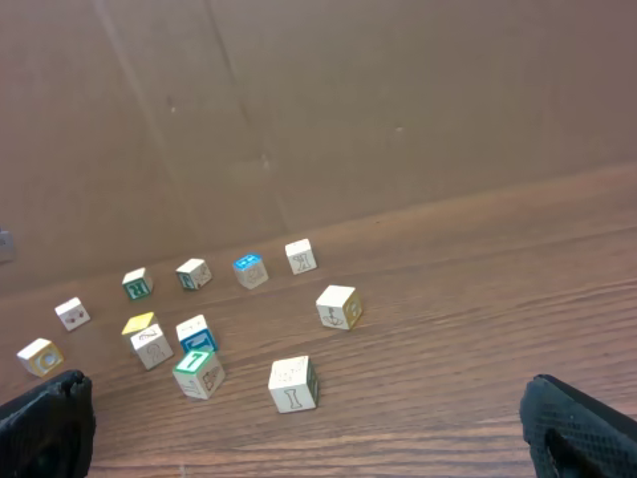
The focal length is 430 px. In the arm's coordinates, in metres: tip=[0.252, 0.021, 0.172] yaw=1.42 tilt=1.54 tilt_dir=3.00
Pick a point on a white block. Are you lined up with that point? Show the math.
White block: at (292, 383)
Going straight down, the gripper lands: below the image
Offset right in the image ~ -0.067 m
Offset up in the image ~ 0.174 m
Image right, in the arm's axes = (cos(yaw), sin(yaw)) = (cos(1.42), sin(1.42)) = (0.150, 0.989)
Image up, in the arm's axes = (-sin(yaw), cos(yaw)) = (-0.989, 0.150)
Move = offset right * image right + offset up * image up = -0.067 * (0.150, 0.989) + 0.174 * (-0.989, 0.150) = (-0.182, -0.040) m
Target = tip + move = (0.252, 0.021) + (-0.182, -0.040) = (0.070, -0.019) m
Distance to move = sqrt((-0.182)**2 + (-0.040)**2) = 0.186 m
Lined up (within 0.02 m)? 0.186 >= 0.02, so no
